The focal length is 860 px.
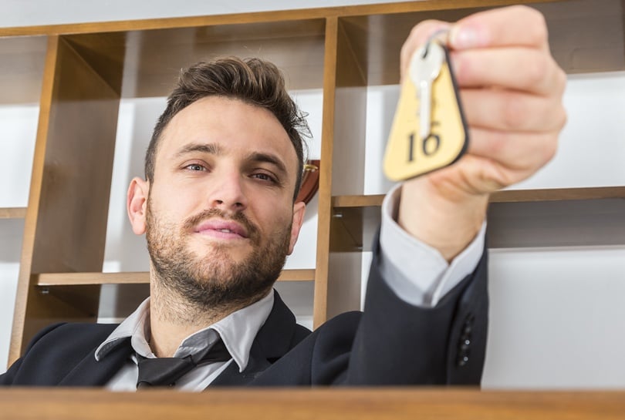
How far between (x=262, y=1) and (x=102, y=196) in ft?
2.64

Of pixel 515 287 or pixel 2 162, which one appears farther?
pixel 2 162

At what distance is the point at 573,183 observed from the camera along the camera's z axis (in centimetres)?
250

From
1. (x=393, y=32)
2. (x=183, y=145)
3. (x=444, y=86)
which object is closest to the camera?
(x=444, y=86)

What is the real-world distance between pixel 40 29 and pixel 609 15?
5.34 ft

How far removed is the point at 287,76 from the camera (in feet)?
8.75

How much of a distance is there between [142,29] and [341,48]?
0.59 m

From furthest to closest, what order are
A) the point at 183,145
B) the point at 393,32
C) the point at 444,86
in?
the point at 393,32, the point at 183,145, the point at 444,86

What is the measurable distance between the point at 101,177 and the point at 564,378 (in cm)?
152

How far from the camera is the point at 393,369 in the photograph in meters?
1.01

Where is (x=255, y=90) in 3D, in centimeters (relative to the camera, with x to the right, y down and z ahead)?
(-14, -28, 206)

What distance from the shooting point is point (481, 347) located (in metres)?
1.04

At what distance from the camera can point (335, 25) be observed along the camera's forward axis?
2391 mm

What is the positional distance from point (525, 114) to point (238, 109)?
1240 millimetres

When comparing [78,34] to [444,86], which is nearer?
[444,86]

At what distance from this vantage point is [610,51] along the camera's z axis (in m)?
2.45

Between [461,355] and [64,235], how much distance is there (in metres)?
1.78

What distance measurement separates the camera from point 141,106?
2.90 m

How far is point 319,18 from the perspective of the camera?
2.40 metres

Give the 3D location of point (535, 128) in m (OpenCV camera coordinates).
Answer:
(0.22, -0.08, 0.85)

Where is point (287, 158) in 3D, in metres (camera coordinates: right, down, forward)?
(-0.06, -0.12, 2.01)

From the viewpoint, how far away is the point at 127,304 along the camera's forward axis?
2.61 metres
